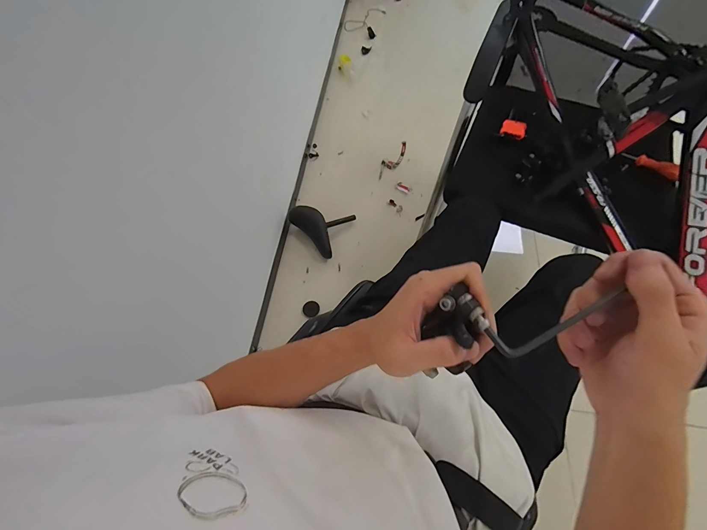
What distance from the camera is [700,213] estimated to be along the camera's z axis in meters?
0.569

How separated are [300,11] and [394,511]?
1.660 meters

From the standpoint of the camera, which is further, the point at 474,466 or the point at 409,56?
the point at 409,56

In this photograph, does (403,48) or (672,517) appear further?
(403,48)

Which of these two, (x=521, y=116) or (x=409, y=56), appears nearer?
(x=521, y=116)

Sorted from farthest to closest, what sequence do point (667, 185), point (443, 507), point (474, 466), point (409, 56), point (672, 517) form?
point (409, 56) → point (667, 185) → point (474, 466) → point (443, 507) → point (672, 517)

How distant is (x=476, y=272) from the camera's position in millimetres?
242

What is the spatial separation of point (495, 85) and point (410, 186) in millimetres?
477

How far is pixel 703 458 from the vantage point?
883mm

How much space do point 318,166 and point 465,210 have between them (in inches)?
33.56

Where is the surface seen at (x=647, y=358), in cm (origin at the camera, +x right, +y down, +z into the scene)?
(18.5, 5.9, 20.3)

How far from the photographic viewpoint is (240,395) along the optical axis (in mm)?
315

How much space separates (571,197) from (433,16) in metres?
1.886

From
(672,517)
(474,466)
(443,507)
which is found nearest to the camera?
(672,517)

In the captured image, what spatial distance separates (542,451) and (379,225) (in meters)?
0.891

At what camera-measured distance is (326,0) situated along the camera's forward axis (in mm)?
1464

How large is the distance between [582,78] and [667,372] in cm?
94.7

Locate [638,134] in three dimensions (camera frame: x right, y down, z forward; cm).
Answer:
(53.8, -24.7, 60.7)

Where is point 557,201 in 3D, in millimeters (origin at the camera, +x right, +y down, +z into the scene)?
(431, -134, 682)

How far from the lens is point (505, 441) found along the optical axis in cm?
40.3

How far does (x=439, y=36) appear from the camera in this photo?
193.2 centimetres

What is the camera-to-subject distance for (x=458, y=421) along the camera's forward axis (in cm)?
37.9

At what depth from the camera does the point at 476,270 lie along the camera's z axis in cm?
24.2
